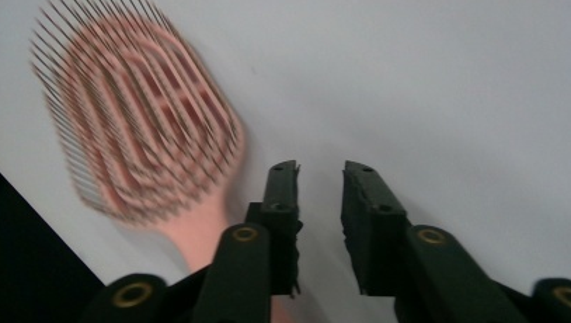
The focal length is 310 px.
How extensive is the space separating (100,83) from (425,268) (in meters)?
0.162

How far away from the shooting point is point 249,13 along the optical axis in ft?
0.578

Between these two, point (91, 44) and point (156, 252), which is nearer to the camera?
point (156, 252)

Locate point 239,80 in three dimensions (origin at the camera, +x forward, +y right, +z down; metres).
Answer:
(0.161, -0.024, -0.043)

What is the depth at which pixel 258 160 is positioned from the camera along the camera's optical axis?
0.145 metres

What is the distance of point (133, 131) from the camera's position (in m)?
0.144

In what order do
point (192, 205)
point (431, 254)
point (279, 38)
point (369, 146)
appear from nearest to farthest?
point (431, 254), point (192, 205), point (369, 146), point (279, 38)

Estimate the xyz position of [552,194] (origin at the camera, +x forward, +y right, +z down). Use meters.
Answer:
(0.130, 0.116, 0.014)

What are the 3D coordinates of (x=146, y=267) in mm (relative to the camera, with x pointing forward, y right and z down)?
(132, -60, 46)

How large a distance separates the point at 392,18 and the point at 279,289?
0.157 m

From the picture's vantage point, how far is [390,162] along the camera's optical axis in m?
0.140

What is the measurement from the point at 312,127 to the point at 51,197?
13.0 centimetres

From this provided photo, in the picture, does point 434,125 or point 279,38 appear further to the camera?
point 279,38

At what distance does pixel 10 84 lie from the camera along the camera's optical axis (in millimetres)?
171

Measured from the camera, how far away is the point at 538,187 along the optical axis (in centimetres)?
13.2

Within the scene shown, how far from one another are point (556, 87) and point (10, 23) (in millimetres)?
307

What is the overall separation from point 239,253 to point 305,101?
0.105 meters

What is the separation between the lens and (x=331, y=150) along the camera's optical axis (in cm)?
14.4

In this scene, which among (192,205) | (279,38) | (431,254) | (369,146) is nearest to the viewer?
(431,254)

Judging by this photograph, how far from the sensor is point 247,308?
49 mm

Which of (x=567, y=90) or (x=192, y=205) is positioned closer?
(x=192, y=205)

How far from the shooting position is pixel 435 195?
0.438 feet

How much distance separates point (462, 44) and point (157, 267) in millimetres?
186
